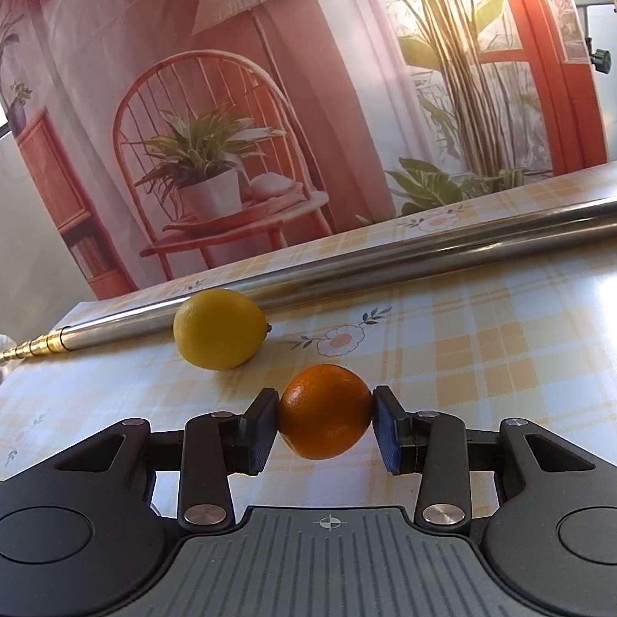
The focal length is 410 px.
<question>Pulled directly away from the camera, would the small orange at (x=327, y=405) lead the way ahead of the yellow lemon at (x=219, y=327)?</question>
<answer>no</answer>
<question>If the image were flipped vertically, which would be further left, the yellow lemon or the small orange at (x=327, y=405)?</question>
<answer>the yellow lemon</answer>
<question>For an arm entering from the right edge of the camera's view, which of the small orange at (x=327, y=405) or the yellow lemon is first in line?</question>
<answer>the small orange</answer>
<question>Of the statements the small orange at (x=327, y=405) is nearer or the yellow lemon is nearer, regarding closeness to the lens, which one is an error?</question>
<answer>the yellow lemon is nearer</answer>
